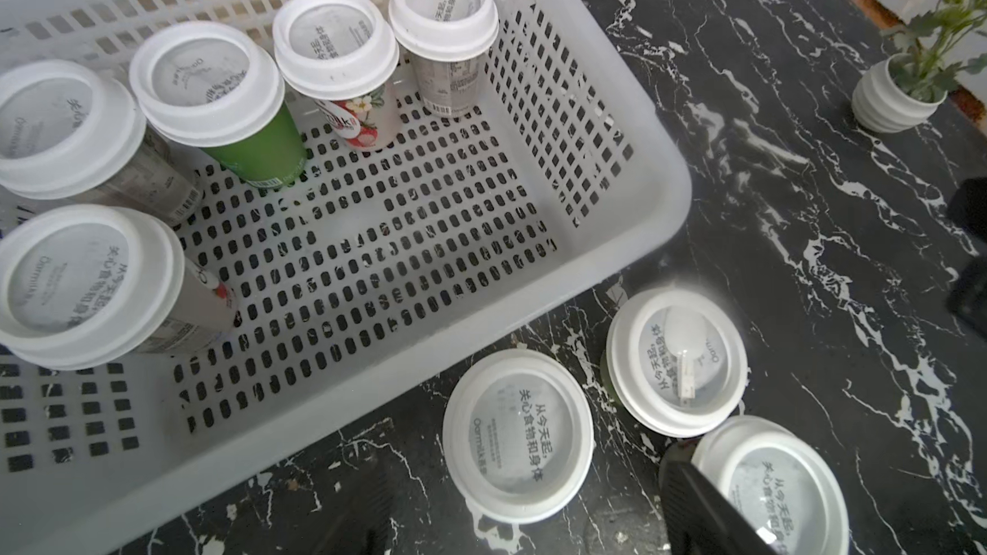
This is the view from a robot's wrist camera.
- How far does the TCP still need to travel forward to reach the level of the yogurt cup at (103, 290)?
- Measured along the approach axis, the fingertips are short of the yogurt cup at (103, 290) by 8.3 cm.
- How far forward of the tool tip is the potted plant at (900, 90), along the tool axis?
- In the gripper's forward direction, the gap from the tips to the potted plant at (900, 90) measures 29.2 cm.
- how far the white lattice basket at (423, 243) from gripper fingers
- Distance from the claw tips to the white lattice basket at (423, 243) is estimated at 20.4 cm.
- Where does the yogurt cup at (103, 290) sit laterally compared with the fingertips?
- Measured sideways from the fingers, the position of the yogurt cup at (103, 290) is 18.9 cm left.
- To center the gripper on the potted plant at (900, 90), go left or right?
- To reach the potted plant at (900, 90), the hand has to go right.
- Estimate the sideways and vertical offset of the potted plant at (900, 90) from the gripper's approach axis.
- The sideways and vertical offset from the gripper's axis to the potted plant at (900, 90) is 31.9 cm right and 6.8 cm up.
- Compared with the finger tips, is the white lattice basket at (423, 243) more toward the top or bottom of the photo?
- The white lattice basket at (423, 243) is closer to the top edge than the finger tips.
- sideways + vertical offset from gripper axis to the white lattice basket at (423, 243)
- In the gripper frame, pointing the fingers straight at the white lattice basket at (423, 243) calls for a shift of 7.6 cm left and 2.0 cm down.
